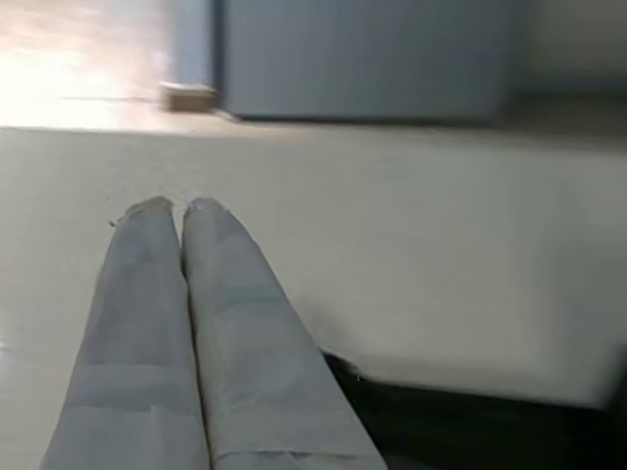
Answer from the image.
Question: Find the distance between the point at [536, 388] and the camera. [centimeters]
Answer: Approx. 55.6 cm

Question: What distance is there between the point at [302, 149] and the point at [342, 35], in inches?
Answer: Approx. 54.0 in

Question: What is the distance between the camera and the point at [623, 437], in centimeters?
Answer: Approx. 45.6 cm

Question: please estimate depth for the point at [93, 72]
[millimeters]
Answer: Approx. 2454 mm

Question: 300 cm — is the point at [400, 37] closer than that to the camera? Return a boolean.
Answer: True

